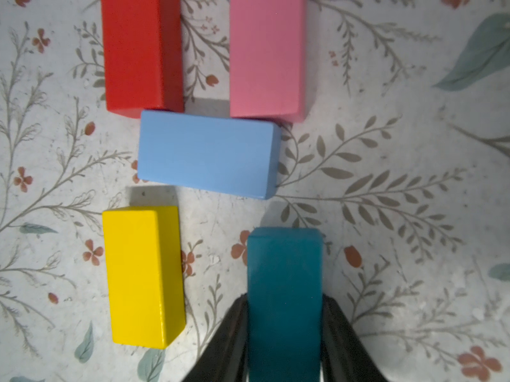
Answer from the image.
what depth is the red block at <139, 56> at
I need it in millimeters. It's about 92 mm away.
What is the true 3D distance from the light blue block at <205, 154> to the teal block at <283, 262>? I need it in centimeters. Looks like 5.1 cm.
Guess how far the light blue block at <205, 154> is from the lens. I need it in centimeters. 8.8 cm from the camera.
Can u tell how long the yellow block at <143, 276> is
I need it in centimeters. Approximately 6.2 cm.
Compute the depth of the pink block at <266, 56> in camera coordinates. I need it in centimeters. The depth is 8.1 cm.
